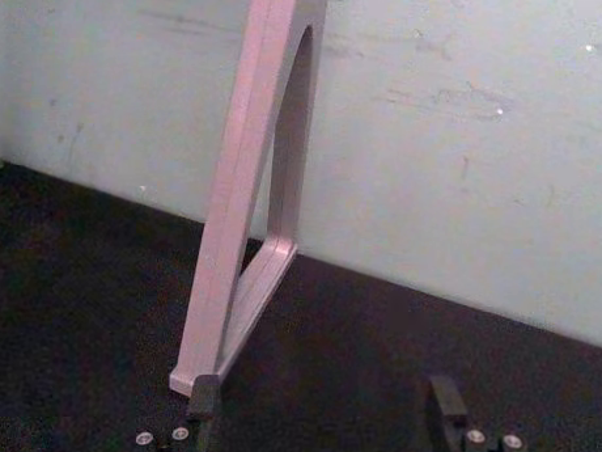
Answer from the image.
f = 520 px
**How far is the point at column 283, row 36 from me, looking through this camera?
(1) 9.1in
(2) 5.0in**
1

**Which of the point at column 509, row 18 or the point at column 331, row 195 is the shorter distance from the camera?
(1) the point at column 509, row 18
(2) the point at column 331, row 195**
1

**Estimate depth: the point at column 33, row 274.
(1) 7.3in
(2) 3.8in
(3) 26.2in
(4) 13.8in**
4

**If I'm looking through this camera, how far away is the point at column 545, row 372?
(1) 24.3in
(2) 14.1in
(3) 8.2in**
2

**Give me the depth of the point at column 575, row 277.
(1) 4.6in
(2) 15.3in
(3) 8.3in
(4) 27.9in**
2

